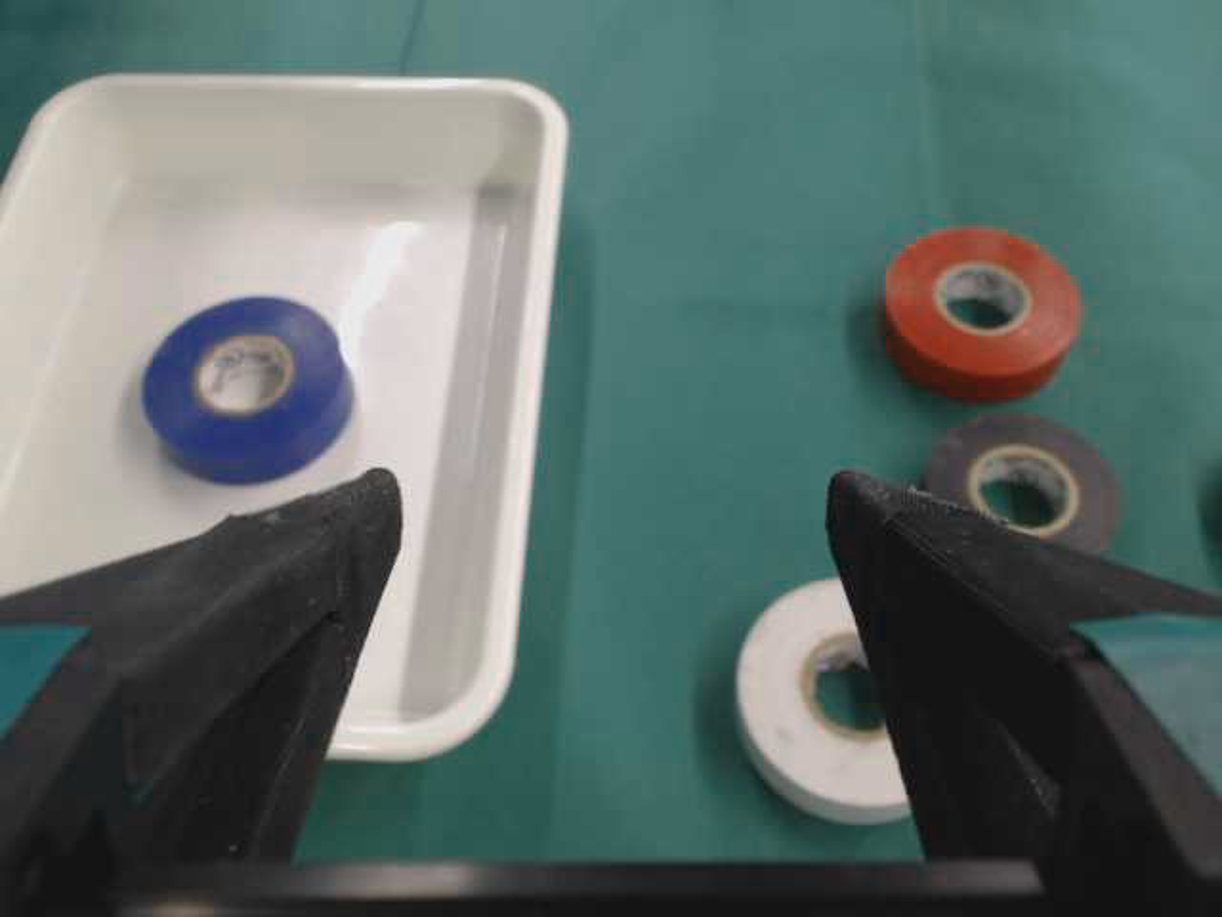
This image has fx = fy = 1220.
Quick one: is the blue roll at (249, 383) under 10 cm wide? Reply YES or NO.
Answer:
YES
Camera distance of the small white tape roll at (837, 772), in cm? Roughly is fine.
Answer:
37 cm
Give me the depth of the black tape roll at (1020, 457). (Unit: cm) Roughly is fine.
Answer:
44 cm
